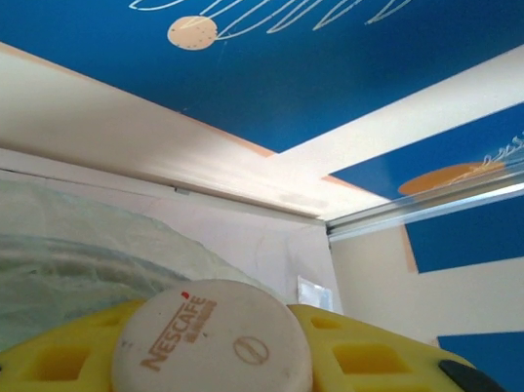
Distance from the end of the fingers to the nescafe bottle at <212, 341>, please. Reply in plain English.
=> The nescafe bottle at <212, 341> sits 2.7 centimeters from the gripper's fingertips.
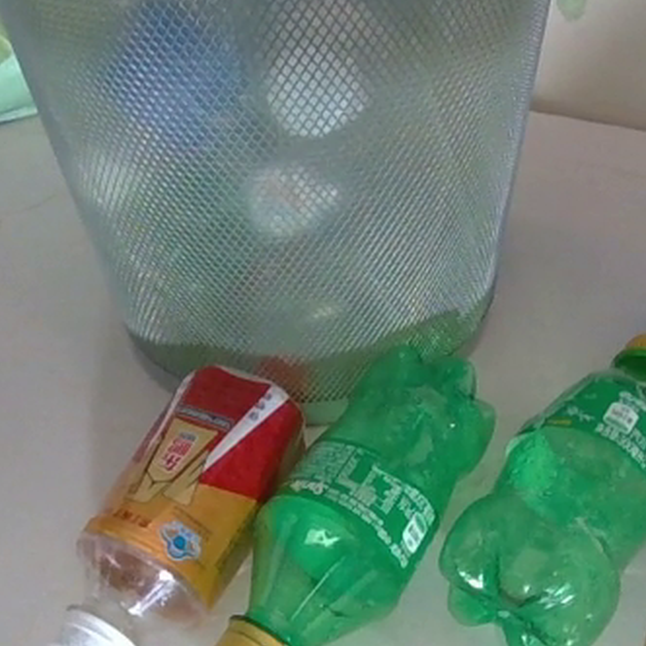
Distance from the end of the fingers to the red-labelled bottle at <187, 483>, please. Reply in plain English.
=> The red-labelled bottle at <187, 483> sits 19.9 centimeters from the gripper's fingertips.
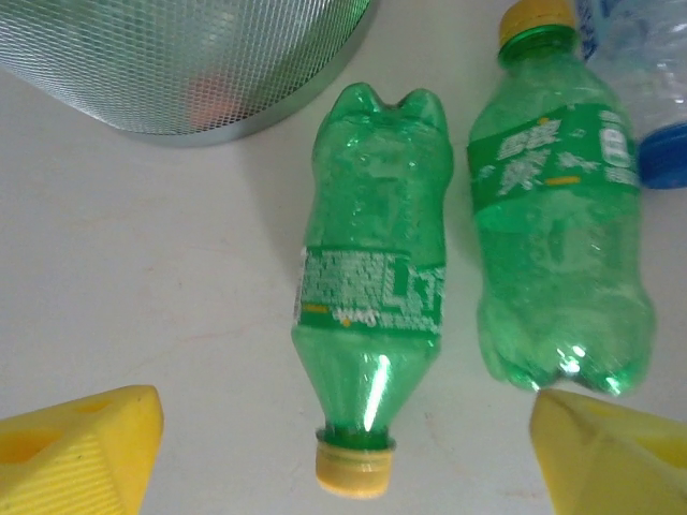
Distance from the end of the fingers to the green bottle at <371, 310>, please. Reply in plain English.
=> The green bottle at <371, 310> sits 5.7 centimeters from the gripper's fingertips.
